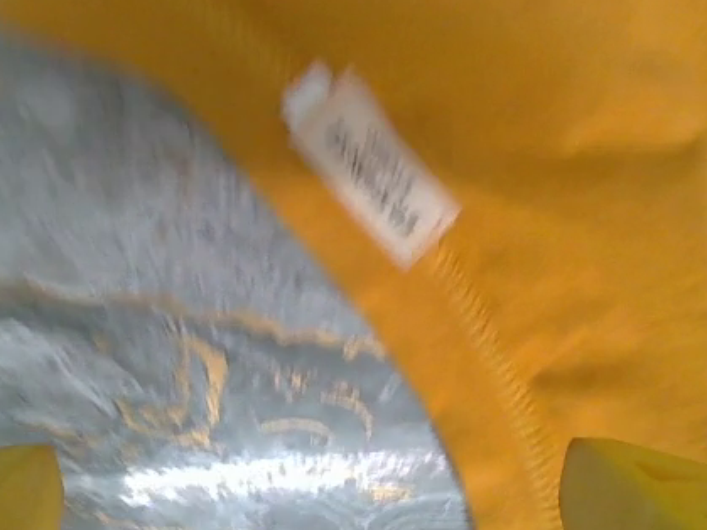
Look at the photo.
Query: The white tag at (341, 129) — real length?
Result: Approximately 4.6 cm
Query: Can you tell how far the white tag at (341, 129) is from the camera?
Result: Approximately 13.6 cm
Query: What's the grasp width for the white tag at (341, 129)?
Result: Approximately 1.7 cm
